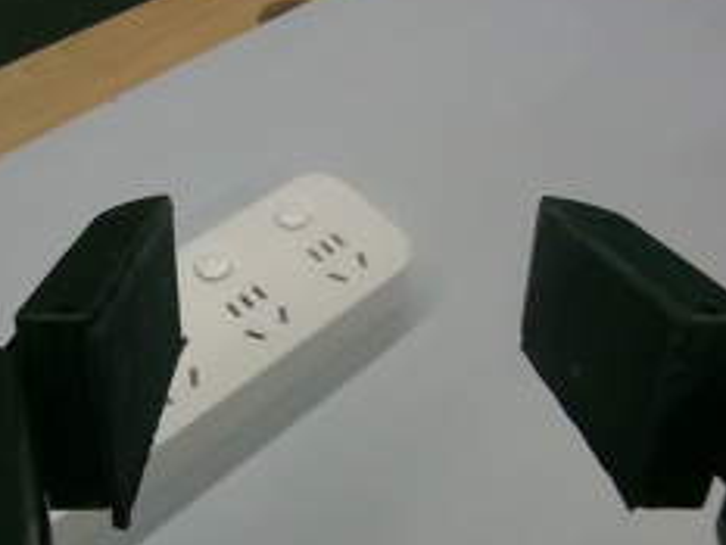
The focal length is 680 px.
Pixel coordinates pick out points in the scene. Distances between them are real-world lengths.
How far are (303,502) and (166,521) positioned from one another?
2.00 inches

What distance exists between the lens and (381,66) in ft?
1.343

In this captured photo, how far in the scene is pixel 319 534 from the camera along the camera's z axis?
244mm

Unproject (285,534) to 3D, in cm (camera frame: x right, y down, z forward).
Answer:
(-2.9, 9.5, 24.3)

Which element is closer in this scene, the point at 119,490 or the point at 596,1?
the point at 119,490

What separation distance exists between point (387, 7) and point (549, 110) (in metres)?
0.132

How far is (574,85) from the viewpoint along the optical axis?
16.13 inches

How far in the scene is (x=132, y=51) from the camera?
0.431 metres

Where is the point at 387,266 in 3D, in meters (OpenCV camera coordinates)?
(0.010, -0.003, 0.280)

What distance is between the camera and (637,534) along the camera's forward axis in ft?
0.832

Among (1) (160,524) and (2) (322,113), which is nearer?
(1) (160,524)

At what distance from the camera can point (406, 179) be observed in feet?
1.163

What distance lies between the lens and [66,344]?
7.2 centimetres

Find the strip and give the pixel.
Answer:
(269,297)

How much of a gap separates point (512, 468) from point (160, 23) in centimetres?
36.5

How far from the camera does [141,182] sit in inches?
13.38

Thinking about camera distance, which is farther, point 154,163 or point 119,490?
point 154,163

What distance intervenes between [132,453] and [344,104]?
12.85 inches
